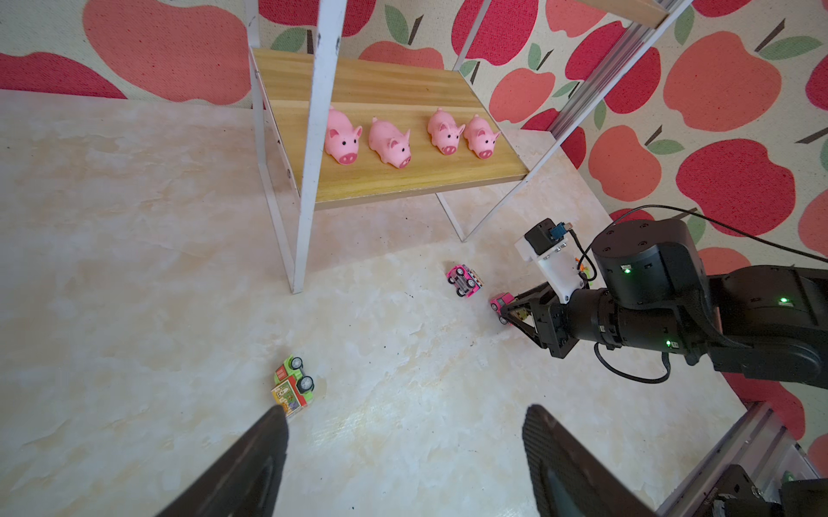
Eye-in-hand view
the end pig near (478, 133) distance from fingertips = 31.4 cm.
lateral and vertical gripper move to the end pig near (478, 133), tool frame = Right: 8.3 cm / up: 5.2 cm.
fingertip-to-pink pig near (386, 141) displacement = Left: 2.1 cm / up: 5.3 cm / forward: 23.0 cm.
